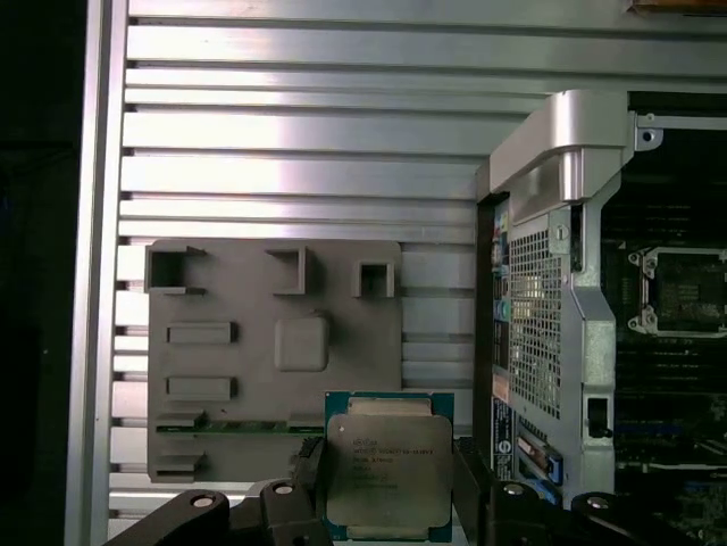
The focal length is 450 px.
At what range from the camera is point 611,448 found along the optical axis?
22.4 cm

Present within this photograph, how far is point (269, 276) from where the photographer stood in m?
0.388

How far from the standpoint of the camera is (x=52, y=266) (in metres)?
1.222

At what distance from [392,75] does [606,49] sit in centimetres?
19.5

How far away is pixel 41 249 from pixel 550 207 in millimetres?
1380

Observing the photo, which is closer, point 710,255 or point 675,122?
point 675,122

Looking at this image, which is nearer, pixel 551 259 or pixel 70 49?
pixel 551 259

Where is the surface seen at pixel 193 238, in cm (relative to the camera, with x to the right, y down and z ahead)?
(-14.8, -3.6, 39.5)

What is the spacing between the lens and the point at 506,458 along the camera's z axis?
37.2cm

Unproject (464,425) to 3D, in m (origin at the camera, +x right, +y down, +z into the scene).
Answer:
(0.089, 0.128, 0.392)

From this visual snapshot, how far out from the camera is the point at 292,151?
399 millimetres

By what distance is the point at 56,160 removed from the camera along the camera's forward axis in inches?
46.06

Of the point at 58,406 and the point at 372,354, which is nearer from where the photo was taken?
the point at 372,354

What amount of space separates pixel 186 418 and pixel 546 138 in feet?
1.094

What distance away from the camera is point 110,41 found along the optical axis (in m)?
0.401

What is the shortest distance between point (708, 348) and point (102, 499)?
534 millimetres

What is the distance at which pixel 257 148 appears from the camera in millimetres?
399

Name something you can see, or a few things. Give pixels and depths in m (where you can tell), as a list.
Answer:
- open computer case [557,262]: 0.258 m
- ribbed aluminium table [297,137]: 0.399 m
- bare square socket [682,290]: 0.374 m
- cpu [386,479]: 0.152 m
- flat grey plastic fixture [274,342]
